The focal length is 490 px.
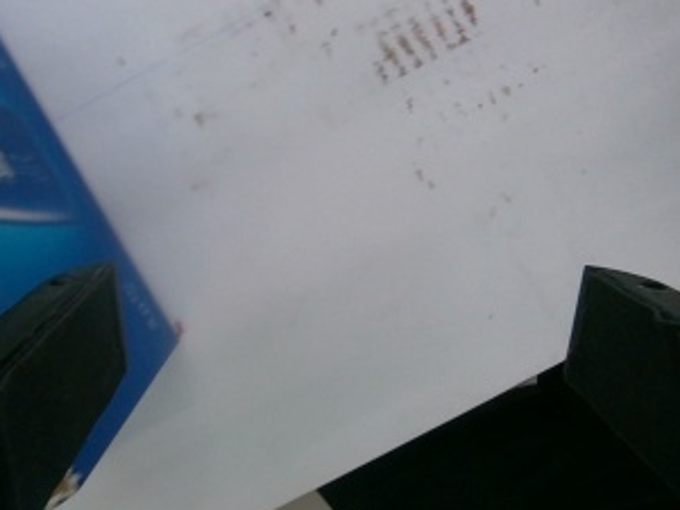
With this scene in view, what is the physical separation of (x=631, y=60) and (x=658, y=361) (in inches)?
12.71

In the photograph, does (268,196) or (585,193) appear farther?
(585,193)

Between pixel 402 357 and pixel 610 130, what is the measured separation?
7.97 inches

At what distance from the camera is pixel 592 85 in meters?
0.331

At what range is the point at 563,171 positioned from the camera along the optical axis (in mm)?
336

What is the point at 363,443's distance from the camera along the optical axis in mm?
344

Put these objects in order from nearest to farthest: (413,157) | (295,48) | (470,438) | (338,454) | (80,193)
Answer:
(80,193) → (295,48) → (413,157) → (338,454) → (470,438)

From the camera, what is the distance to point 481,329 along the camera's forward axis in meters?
0.345

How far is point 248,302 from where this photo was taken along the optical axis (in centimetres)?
32.0

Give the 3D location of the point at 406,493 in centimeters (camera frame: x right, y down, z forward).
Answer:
(5.9, 21.5, 45.2)

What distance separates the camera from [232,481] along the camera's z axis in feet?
1.099

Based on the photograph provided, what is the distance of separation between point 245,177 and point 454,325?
0.170 m

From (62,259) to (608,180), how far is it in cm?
33.4

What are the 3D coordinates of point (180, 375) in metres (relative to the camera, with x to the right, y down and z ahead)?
(-0.107, 0.080, 0.321)

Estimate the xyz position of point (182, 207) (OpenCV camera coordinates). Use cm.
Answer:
(-10.0, -3.0, 30.5)

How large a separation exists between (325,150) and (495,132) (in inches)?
4.36

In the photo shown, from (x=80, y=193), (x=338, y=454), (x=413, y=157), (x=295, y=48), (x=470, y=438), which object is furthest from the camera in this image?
(x=470, y=438)

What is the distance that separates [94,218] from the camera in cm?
27.8

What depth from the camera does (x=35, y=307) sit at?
0.074 metres

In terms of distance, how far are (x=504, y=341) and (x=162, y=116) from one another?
0.886ft

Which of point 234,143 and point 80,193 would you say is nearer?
point 80,193

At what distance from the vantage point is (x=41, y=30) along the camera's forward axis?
278 millimetres

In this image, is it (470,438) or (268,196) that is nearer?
(268,196)
